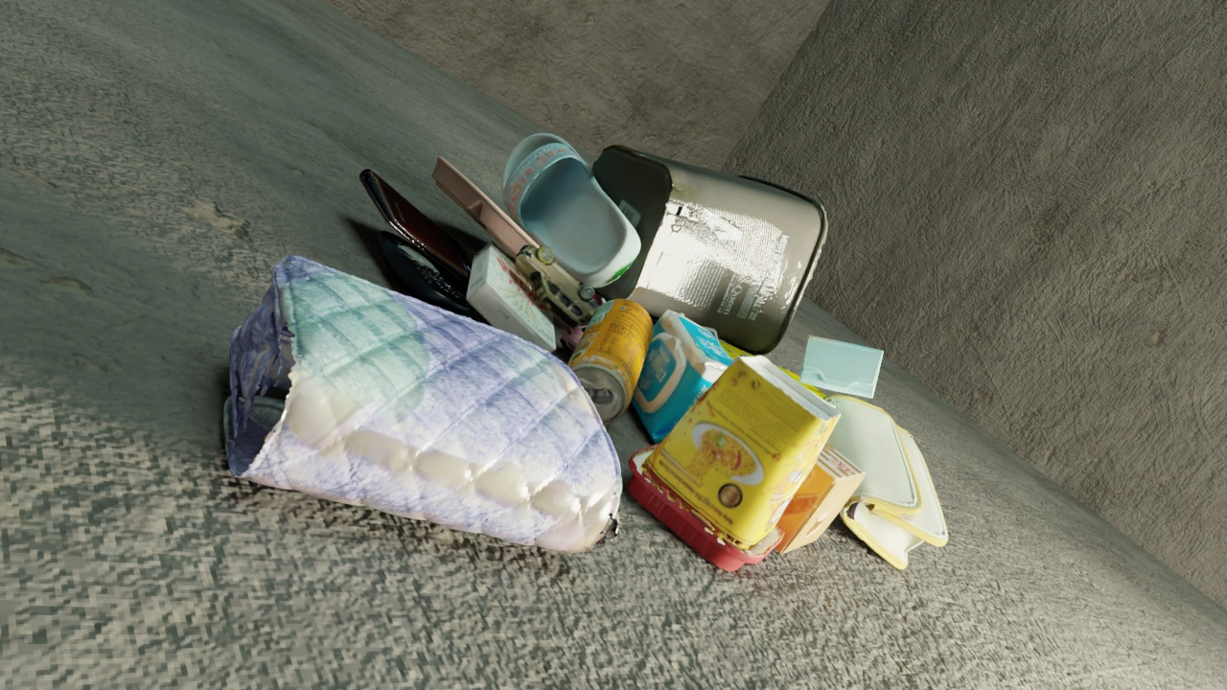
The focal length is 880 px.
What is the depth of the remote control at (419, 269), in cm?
73.1
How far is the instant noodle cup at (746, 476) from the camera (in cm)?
63.3
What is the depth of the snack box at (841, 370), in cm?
94.5
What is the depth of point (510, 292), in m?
0.787
